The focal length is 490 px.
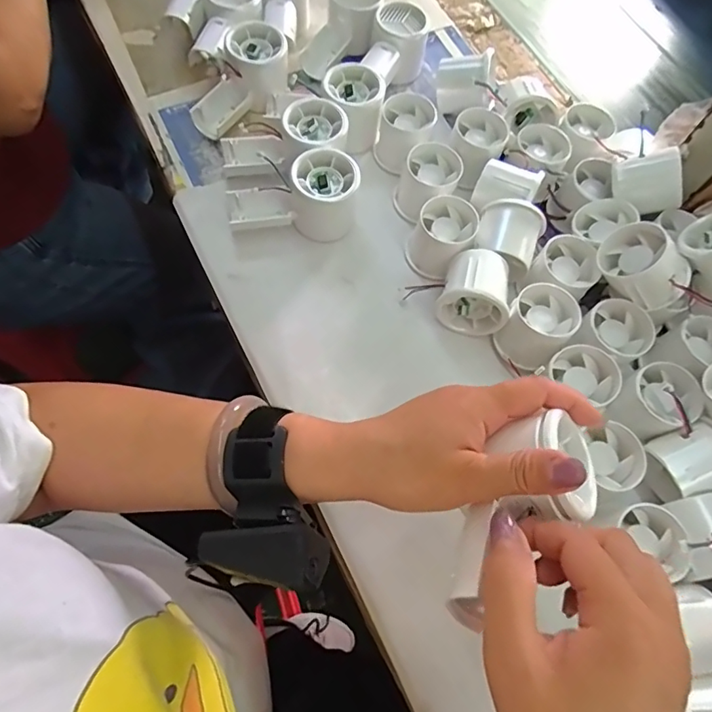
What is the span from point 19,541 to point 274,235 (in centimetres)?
31.0

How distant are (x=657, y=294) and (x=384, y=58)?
1.143ft

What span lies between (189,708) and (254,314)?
0.893 feet

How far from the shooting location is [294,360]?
40.9cm

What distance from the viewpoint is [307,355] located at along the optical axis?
41.1cm

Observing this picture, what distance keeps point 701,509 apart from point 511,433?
0.601 ft

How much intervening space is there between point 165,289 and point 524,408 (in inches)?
23.90

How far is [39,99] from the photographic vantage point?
1.513 feet

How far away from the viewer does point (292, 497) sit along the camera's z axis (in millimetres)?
266

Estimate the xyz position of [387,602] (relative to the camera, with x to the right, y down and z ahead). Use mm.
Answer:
(22, 173, 346)

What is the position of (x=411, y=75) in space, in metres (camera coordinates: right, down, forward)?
(0.060, -0.306, 0.539)

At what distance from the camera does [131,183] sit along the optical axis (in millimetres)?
1002

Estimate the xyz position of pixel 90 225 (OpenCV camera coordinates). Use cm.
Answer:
(-34.4, -16.9, 63.8)

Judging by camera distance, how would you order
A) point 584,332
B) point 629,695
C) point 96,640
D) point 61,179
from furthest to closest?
point 61,179
point 584,332
point 96,640
point 629,695

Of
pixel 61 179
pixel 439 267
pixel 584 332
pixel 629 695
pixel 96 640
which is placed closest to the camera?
pixel 629 695

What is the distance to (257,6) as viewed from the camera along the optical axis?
1.640 ft

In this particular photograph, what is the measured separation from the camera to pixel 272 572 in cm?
25.4

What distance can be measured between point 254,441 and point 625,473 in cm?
27.0

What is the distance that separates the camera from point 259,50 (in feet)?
1.555

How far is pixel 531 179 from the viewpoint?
16.86 inches

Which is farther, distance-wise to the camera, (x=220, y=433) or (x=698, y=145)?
(x=698, y=145)

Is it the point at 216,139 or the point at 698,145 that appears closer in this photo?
the point at 698,145

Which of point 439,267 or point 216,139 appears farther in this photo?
point 216,139
